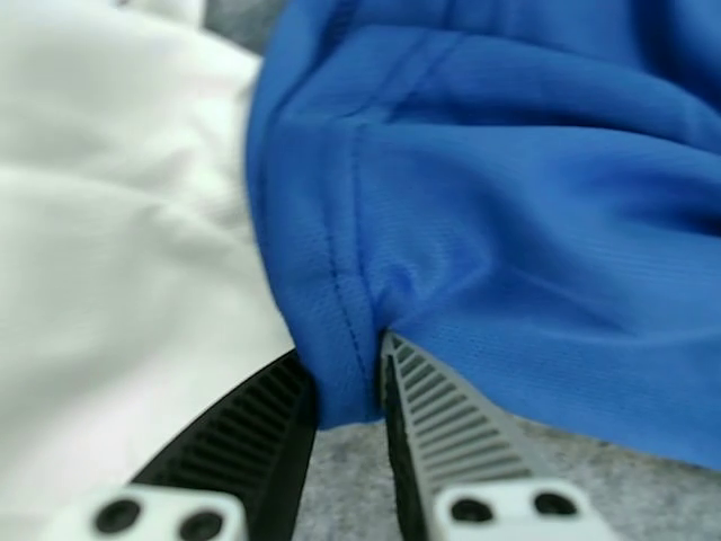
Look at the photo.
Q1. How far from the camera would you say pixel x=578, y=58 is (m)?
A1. The distance between the lens and pixel x=578, y=58 is 0.124 m.

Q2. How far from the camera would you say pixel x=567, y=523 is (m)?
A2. The distance between the lens and pixel x=567, y=523 is 0.070 m.

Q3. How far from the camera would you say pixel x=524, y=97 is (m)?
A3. The distance between the lens and pixel x=524, y=97 is 0.126 m.

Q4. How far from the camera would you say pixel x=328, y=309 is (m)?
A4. The distance between the lens and pixel x=328, y=309 is 0.123 m.

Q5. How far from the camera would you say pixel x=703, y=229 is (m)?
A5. The distance between the lens and pixel x=703, y=229 is 0.131 m.

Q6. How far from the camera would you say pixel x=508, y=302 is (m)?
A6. The distance between the lens and pixel x=508, y=302 is 0.131 m.

